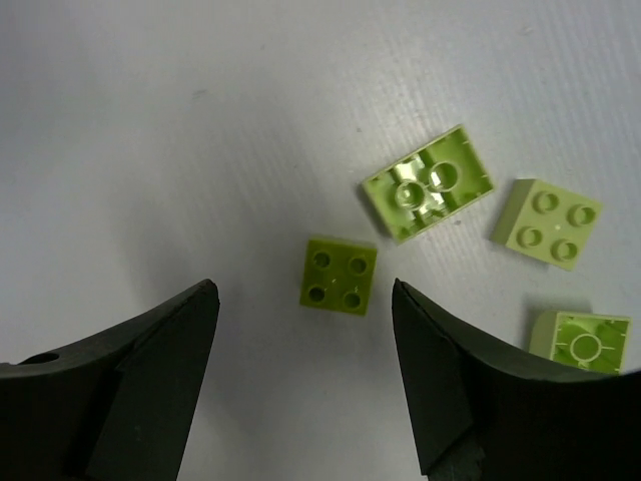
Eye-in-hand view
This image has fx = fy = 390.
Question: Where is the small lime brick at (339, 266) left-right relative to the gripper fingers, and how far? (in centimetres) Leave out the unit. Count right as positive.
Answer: 1.4

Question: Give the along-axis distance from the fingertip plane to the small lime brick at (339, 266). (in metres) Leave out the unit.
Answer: 0.023

